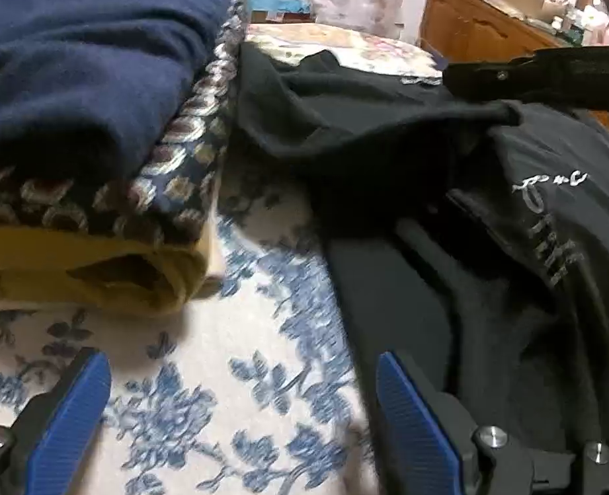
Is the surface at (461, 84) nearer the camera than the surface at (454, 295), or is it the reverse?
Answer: surface at (454, 295)
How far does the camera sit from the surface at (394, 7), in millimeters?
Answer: 1920
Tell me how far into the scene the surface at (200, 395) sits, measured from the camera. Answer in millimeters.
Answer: 127
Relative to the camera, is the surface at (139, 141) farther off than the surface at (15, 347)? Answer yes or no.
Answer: No.
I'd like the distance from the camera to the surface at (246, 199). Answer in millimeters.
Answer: 201
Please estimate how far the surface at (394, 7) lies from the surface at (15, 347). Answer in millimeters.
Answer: 2336
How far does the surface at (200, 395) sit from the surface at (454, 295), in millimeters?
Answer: 114
